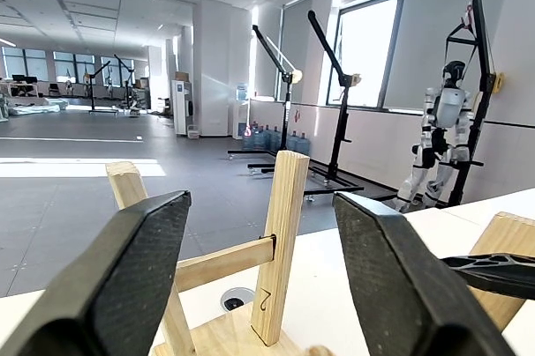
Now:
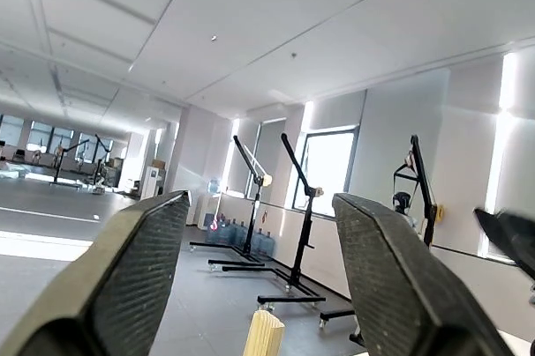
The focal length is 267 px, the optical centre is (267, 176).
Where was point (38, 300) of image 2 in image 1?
on the gripper
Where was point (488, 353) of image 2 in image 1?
on the gripper
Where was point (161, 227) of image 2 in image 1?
on the gripper
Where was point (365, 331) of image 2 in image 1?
on the gripper
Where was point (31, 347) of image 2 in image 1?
on the gripper
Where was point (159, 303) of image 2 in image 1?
on the gripper
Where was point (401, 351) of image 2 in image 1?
on the gripper
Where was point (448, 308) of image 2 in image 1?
on the gripper
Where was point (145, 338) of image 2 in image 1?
on the gripper
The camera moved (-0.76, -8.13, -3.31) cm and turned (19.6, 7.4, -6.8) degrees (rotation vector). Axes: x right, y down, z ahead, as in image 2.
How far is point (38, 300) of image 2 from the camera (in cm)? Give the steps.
Match in image 1: it moves with the camera, so can't triangulate
Depth ~ 5.2 cm
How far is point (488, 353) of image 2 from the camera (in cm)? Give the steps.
Match in image 1: it moves with the camera, so can't triangulate
Depth ~ 6.0 cm
